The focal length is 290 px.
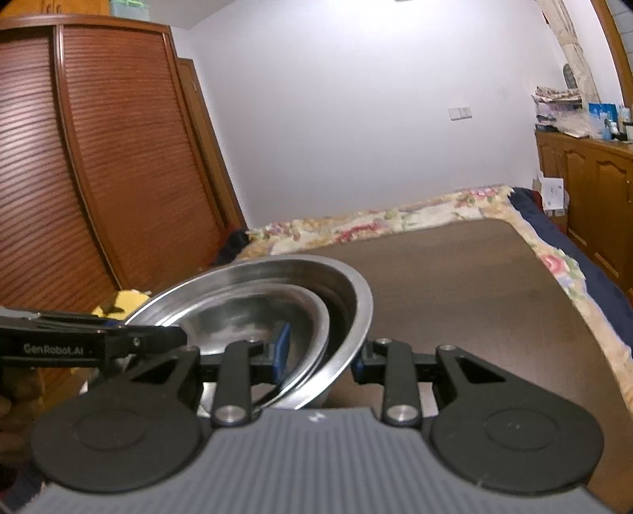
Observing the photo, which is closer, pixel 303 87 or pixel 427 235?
pixel 427 235

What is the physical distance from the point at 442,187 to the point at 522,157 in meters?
0.713

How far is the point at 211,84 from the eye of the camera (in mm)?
2163

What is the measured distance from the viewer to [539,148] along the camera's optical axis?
1591 mm

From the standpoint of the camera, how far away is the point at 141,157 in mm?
1049

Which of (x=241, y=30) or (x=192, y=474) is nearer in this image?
(x=192, y=474)

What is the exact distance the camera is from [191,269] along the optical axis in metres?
1.292

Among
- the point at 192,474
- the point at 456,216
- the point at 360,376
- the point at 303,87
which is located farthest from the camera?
the point at 303,87

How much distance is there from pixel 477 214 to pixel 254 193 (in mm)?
1918

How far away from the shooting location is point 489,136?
1757mm

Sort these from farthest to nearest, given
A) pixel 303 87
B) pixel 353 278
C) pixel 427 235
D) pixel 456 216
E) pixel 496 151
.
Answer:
pixel 303 87, pixel 496 151, pixel 456 216, pixel 427 235, pixel 353 278

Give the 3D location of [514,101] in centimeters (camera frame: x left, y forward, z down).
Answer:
(-143.5, 155.9, -116.9)

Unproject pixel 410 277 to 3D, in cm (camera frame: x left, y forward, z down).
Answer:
(-10.9, 34.2, 2.1)

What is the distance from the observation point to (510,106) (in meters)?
1.592

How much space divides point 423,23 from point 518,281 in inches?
87.39

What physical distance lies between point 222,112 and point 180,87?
1.094 metres

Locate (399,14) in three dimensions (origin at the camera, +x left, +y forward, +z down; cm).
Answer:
(-58.9, 152.7, -181.4)

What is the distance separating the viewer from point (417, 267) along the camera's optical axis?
35.9cm

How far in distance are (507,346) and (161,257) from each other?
48.95 inches

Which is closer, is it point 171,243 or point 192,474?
point 192,474

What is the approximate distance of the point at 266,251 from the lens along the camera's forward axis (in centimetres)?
139.0

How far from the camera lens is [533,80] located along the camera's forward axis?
55.83 inches

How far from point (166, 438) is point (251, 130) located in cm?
255.9
